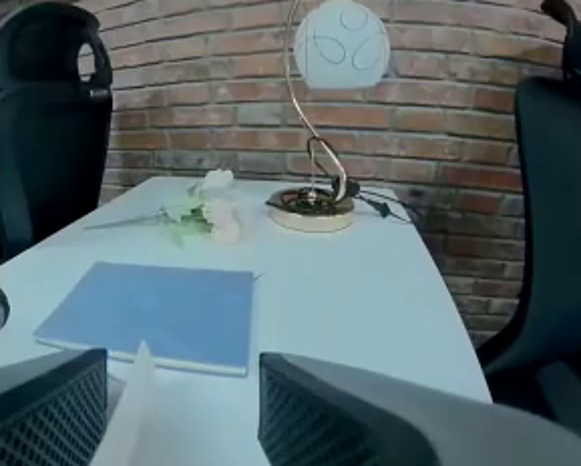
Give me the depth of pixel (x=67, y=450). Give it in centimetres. ~6.1cm
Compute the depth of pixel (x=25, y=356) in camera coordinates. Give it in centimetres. ~20.1cm
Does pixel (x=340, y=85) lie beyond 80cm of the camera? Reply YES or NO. NO
